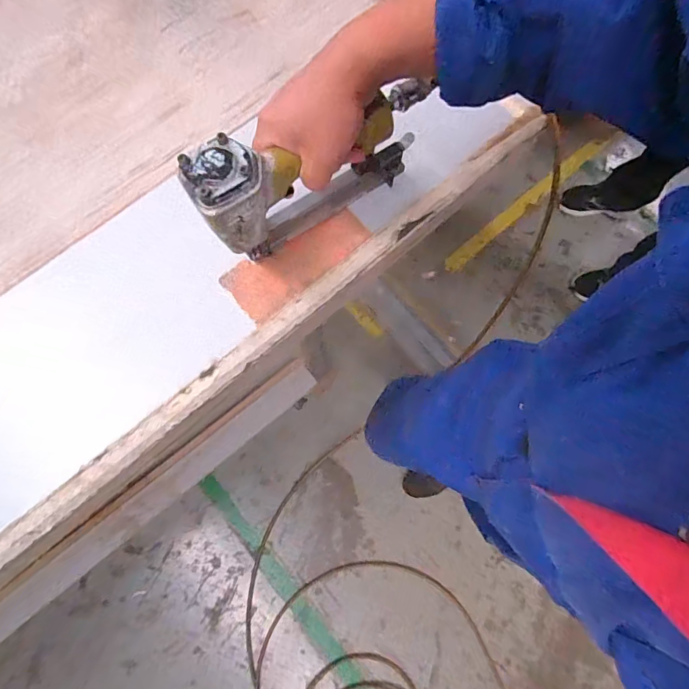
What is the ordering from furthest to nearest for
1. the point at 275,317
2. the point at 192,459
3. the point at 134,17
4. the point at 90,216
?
the point at 192,459 > the point at 134,17 > the point at 90,216 > the point at 275,317

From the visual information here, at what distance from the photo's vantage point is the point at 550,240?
4.961 feet

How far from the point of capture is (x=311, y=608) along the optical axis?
4.053ft

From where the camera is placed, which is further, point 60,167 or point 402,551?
point 402,551

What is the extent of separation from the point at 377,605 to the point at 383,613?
0.087ft

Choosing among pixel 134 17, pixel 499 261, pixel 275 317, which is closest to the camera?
pixel 275 317

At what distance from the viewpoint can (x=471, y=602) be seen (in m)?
1.239

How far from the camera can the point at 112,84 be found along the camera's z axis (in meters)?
0.620

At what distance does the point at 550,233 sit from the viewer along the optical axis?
4.971ft

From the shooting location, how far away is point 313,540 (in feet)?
4.127

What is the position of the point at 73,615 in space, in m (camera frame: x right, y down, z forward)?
(-0.751, 0.753, 1.242)

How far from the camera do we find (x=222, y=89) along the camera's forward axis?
24.15 inches

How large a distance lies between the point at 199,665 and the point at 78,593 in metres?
0.388

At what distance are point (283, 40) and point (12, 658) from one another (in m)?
1.626

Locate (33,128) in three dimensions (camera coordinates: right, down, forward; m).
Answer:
(-0.418, -0.290, 0.602)

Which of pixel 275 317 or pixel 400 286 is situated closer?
pixel 275 317

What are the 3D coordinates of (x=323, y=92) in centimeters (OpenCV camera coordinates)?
(-1.6, -19.4, 34.5)

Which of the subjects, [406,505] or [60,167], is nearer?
[60,167]

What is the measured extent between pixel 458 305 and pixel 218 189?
1177 millimetres

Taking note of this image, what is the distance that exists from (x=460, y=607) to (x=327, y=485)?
494mm

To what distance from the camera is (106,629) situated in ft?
4.033

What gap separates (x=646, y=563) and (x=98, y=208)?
2.111 ft

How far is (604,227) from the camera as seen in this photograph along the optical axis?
1510 mm
